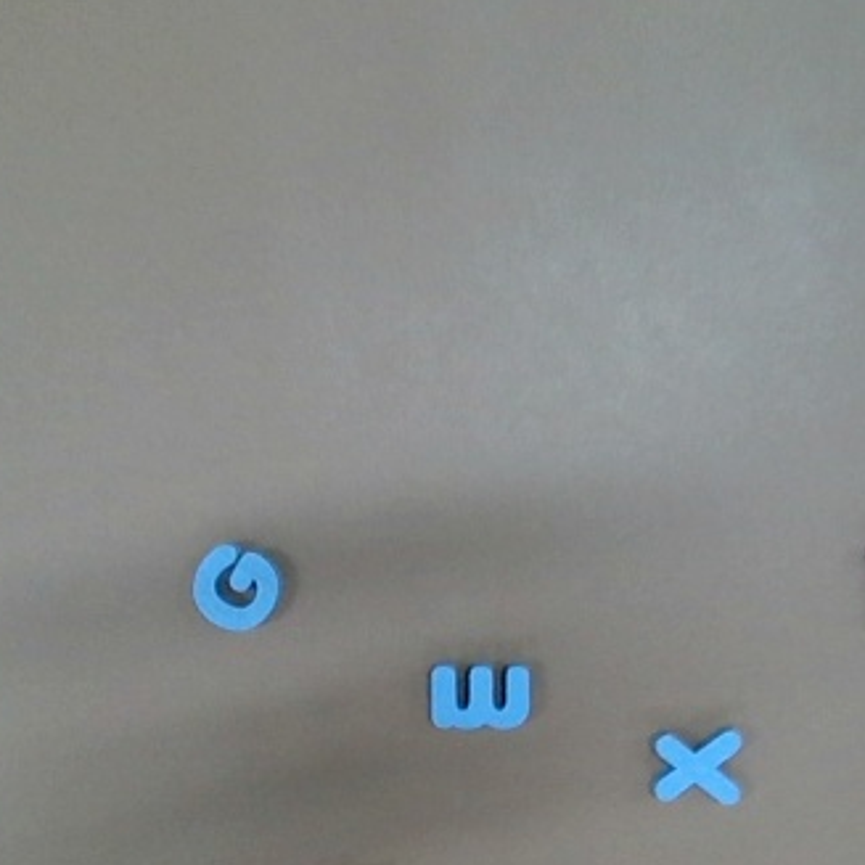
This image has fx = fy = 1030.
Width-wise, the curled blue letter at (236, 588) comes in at 3.2 centimetres.
